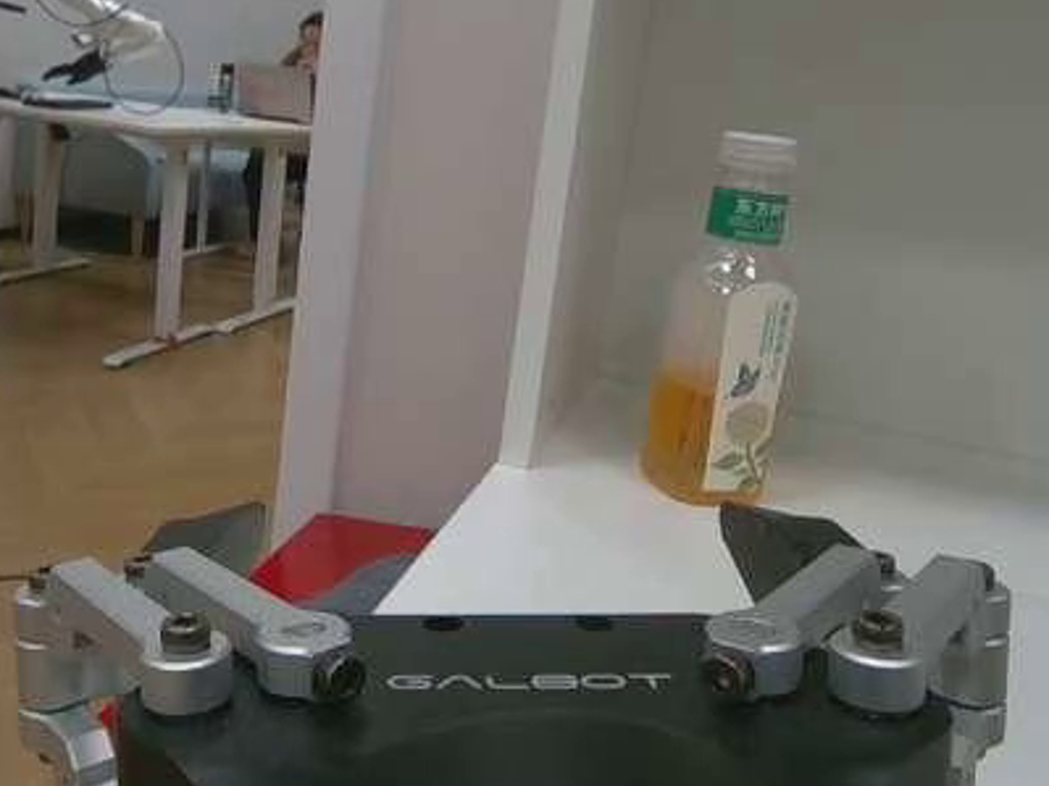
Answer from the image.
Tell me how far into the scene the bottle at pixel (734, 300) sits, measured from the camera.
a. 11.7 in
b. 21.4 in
b
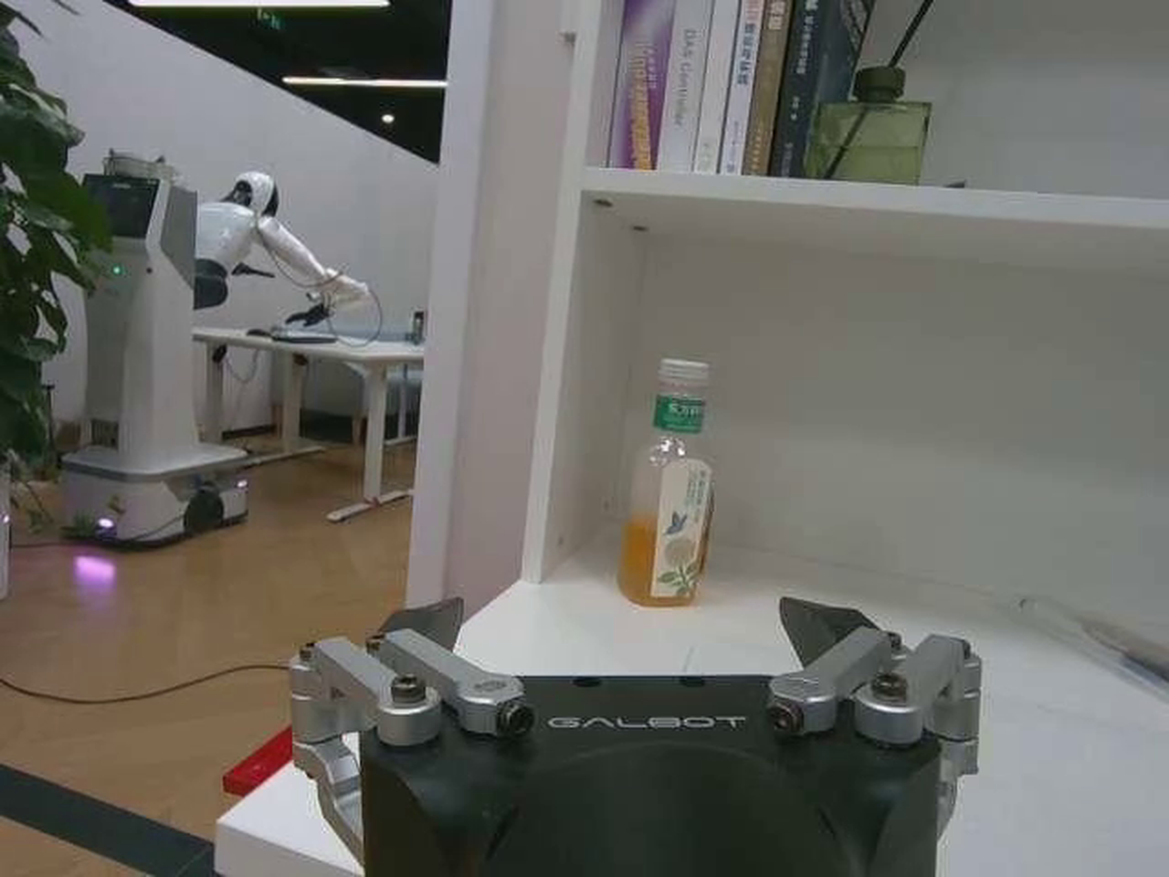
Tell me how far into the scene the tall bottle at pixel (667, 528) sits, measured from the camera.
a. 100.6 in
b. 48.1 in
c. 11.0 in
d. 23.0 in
d
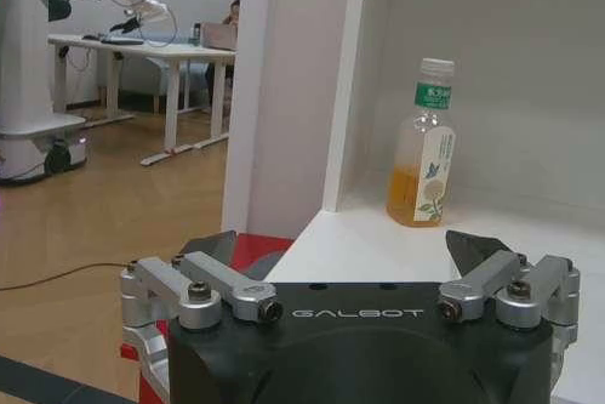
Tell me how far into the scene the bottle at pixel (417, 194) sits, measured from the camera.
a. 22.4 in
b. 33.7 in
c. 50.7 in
a
